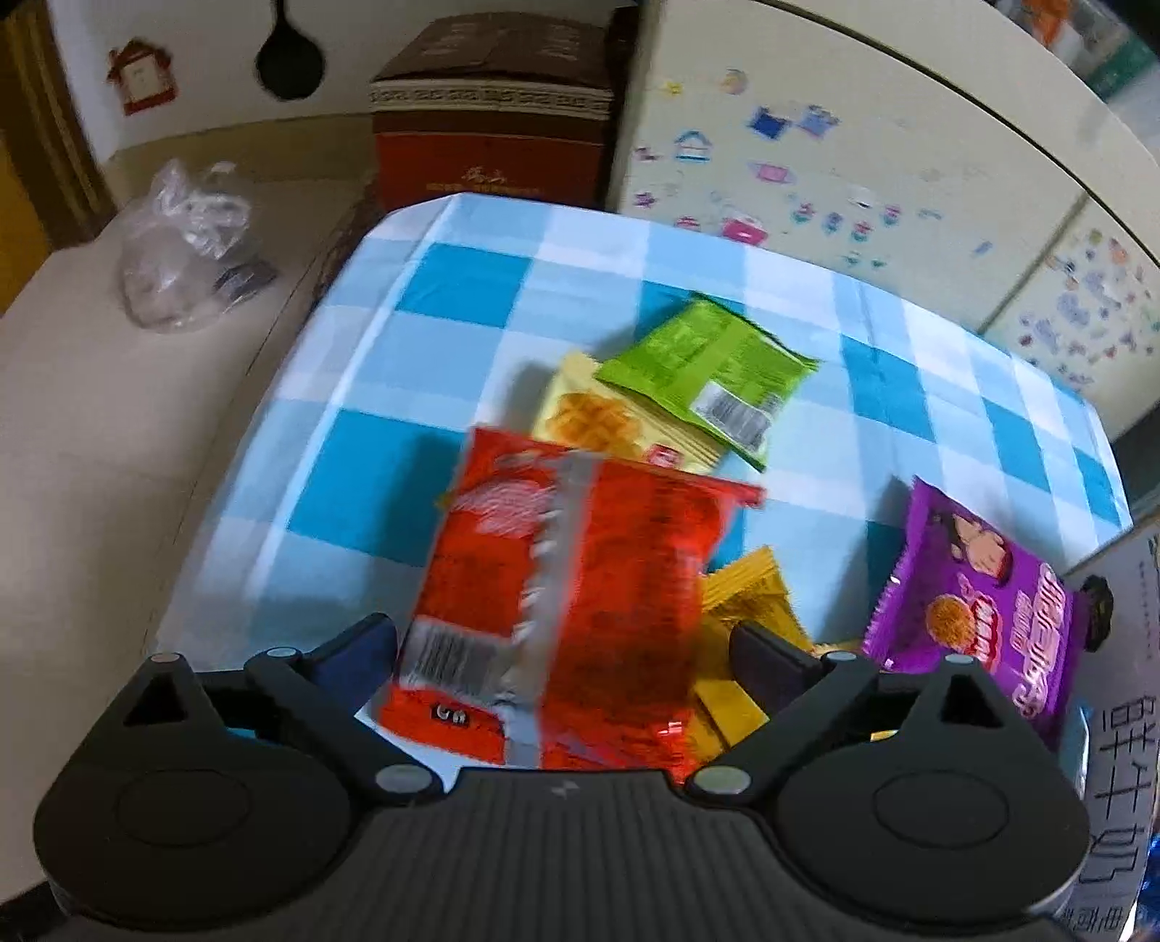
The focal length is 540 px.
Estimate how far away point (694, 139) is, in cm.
22.6
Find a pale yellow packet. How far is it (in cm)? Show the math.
Pixel: (586, 414)
Endpoints: (547, 391), (720, 459)
Span in the image = √((720 − 547)² + (459 − 391)²) = 186 px
Physical span ≈ 6.8 cm
Distance from the camera = focal length × physical span / span in the image = 540 × 6.8 / 186 = 19.7 cm
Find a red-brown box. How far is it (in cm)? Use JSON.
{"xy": [493, 103], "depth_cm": 36.2}
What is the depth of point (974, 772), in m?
0.05
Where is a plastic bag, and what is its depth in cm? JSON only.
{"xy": [191, 259], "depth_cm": 47.3}
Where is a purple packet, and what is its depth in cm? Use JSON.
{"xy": [964, 590], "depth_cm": 16.3}
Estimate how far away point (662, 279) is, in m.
0.25
